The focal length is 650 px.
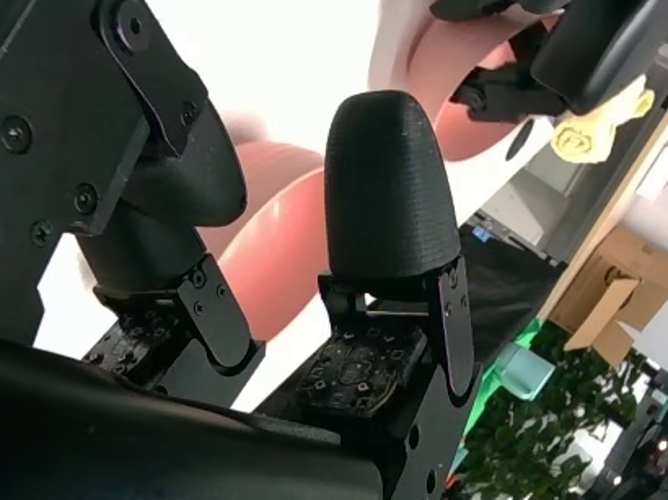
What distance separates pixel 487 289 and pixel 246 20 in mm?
884

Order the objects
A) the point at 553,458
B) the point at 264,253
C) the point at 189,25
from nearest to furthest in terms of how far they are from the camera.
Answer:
1. the point at 189,25
2. the point at 264,253
3. the point at 553,458

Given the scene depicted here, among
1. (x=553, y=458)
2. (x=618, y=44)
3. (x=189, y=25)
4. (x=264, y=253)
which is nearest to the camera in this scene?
(x=189, y=25)

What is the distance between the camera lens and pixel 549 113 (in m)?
0.363

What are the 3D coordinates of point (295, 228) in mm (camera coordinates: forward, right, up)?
(380, -21, 12)

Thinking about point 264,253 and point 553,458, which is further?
point 553,458

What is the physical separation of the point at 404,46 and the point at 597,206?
64.87 inches

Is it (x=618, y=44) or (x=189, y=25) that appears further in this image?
(x=618, y=44)

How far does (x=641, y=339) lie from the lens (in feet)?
7.435

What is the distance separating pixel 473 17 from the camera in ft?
1.260

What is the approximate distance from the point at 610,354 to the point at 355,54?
2108 millimetres

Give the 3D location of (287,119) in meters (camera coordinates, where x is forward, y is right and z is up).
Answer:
(0.367, -0.025, 0.071)

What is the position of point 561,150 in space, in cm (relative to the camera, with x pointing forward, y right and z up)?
(69.7, 25.0, 10.9)

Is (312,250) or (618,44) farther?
(312,250)

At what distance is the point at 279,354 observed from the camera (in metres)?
0.567

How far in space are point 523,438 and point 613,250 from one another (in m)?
1.844

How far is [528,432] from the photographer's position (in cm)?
355.3

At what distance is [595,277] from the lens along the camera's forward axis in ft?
6.798

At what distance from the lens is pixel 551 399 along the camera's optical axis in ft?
11.950

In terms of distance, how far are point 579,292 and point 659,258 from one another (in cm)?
28.6

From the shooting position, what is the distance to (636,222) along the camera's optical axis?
6.949ft

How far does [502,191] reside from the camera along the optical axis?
81.07 inches

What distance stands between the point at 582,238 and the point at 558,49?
174.3 cm
